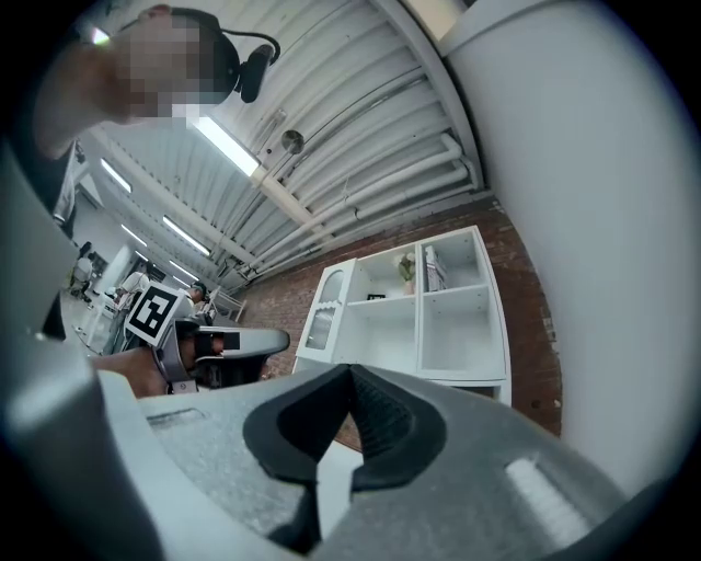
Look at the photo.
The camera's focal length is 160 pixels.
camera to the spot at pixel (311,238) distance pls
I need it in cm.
198.2 centimeters
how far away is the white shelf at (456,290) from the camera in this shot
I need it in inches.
23.1 inches
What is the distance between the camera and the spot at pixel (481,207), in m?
1.050 meters
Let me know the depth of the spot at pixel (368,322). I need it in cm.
103.4 centimeters
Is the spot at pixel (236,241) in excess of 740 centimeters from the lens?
no
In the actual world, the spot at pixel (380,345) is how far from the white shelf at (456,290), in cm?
53.1 centimeters
